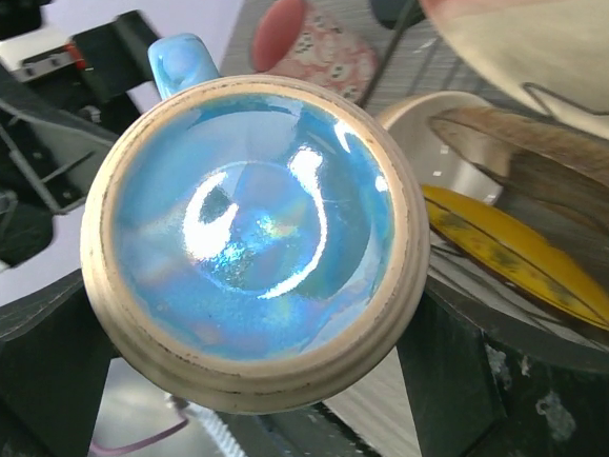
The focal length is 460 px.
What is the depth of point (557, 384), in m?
0.061
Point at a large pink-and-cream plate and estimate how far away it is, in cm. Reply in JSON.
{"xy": [579, 32], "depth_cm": 23.8}
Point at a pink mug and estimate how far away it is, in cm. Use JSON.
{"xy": [306, 51], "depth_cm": 45.0}
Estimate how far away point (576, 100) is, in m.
0.295
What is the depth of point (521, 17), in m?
0.258
